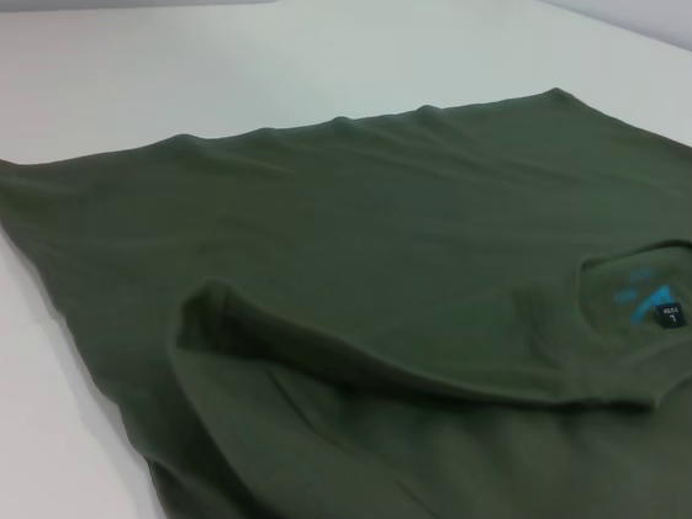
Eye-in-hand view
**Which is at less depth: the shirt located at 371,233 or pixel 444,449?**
Pixel 444,449.

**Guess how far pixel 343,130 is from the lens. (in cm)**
Around 58.7 centimeters.

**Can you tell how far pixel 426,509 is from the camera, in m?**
Around 0.268 meters.

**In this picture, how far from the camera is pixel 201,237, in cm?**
Around 42.1 centimeters.

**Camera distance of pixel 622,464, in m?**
Around 0.303 meters.

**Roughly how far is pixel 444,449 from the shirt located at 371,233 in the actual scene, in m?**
Around 0.174 meters.

